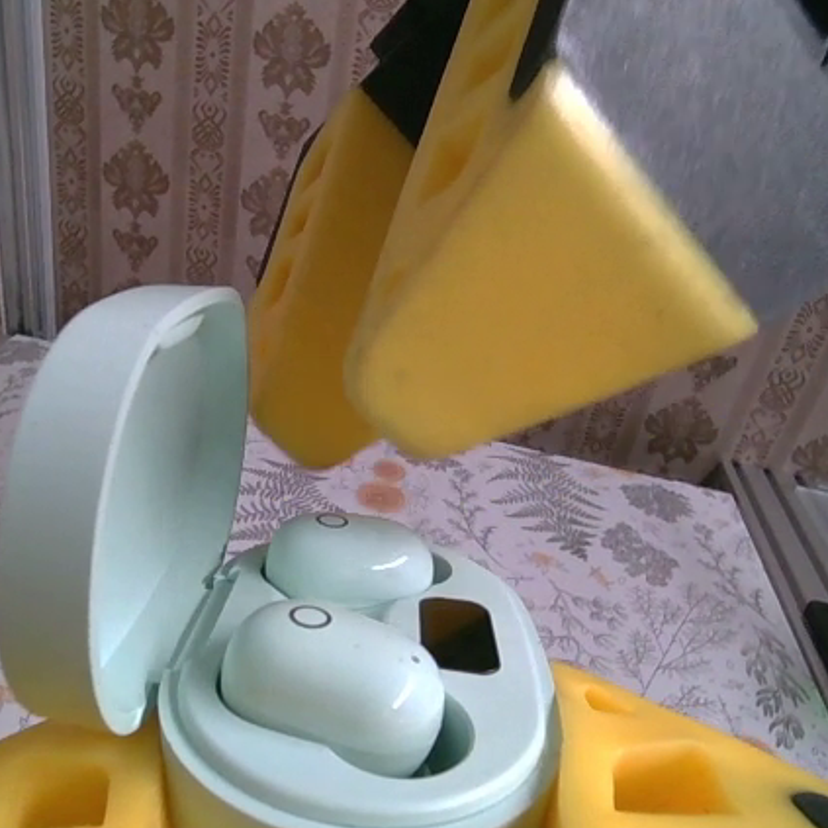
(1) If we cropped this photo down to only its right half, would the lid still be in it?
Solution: no
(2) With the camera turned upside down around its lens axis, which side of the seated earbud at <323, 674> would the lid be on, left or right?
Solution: right
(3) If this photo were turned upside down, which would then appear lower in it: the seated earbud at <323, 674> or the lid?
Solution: the lid
